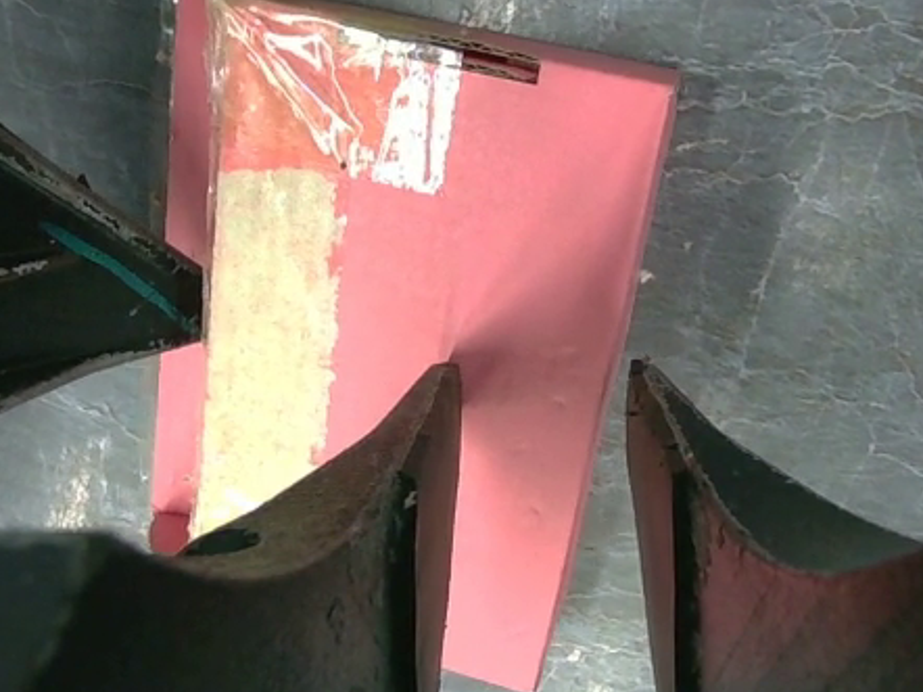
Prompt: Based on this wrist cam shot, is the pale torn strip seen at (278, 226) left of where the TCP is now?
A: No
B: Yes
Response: B

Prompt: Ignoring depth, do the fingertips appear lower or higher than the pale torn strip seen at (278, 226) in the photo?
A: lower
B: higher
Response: A

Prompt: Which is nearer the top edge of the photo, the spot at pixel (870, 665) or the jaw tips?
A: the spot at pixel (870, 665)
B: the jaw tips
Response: B

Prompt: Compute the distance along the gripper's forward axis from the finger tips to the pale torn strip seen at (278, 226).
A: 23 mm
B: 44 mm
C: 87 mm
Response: A

